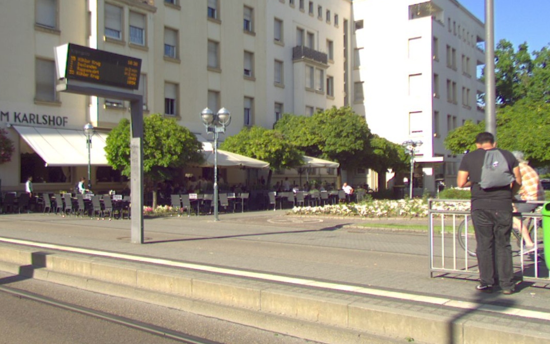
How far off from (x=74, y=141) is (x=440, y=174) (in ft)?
118

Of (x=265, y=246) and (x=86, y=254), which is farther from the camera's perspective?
(x=265, y=246)

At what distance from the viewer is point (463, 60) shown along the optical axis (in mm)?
55986

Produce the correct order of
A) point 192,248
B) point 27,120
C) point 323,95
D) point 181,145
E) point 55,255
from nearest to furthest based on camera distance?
point 55,255 < point 192,248 < point 181,145 < point 27,120 < point 323,95

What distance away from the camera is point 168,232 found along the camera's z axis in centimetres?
1286

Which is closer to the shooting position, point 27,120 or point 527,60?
point 27,120

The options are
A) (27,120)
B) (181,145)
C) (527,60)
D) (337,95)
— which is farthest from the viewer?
(527,60)

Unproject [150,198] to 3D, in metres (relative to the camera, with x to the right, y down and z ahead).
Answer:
(-6.65, 1.39, 26.95)

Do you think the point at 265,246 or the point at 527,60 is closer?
the point at 265,246

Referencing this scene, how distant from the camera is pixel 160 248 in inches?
361

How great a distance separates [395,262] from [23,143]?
20288mm

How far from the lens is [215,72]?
34.7 meters

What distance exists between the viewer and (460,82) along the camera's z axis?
2139 inches

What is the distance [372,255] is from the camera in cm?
880

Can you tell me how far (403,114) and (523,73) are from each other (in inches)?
1306

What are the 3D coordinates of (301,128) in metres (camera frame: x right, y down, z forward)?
(1.72, -2.88, 35.29)

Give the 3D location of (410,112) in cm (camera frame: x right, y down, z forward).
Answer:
(1200, -520, 4820)

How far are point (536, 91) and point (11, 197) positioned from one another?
65.4 meters

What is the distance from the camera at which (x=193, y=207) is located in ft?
67.5

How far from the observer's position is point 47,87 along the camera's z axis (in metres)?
24.6

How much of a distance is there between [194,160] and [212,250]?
1406 cm

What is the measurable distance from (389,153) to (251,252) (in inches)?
1123

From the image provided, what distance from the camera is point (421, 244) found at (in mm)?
11418
